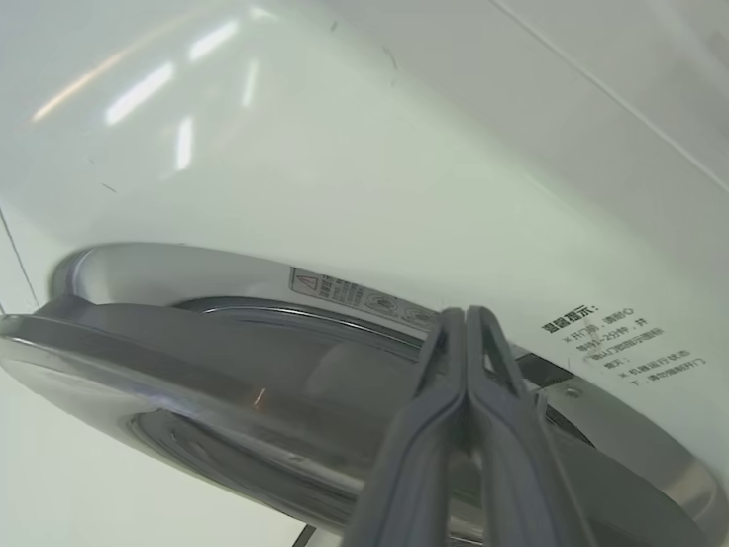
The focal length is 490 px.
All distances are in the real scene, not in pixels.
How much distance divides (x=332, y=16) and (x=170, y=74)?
4.6 cm

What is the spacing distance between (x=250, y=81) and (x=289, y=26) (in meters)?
0.019

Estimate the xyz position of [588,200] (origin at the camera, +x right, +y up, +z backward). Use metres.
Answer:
(0.056, 0.018, -0.114)

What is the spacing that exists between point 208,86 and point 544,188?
0.281 ft

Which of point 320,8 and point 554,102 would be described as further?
point 554,102

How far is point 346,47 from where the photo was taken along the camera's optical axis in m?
0.104

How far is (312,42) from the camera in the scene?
0.104 m

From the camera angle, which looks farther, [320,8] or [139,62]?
[139,62]

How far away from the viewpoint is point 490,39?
4.91 inches

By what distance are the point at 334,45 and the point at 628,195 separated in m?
0.085

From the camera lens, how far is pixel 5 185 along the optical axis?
213 millimetres

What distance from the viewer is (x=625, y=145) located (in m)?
0.132

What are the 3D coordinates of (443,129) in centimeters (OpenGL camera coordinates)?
(1.8, 3.3, -10.8)

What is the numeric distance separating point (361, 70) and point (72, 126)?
0.335 ft

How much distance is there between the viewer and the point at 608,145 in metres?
0.128

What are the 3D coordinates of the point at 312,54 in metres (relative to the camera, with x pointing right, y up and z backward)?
(-0.011, 0.047, -0.105)

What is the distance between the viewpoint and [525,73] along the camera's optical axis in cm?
12.5

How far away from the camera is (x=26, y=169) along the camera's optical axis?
0.635 feet

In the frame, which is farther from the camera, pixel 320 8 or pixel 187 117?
pixel 187 117

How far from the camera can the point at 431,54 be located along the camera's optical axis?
11.2 cm

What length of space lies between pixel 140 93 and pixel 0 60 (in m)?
0.048
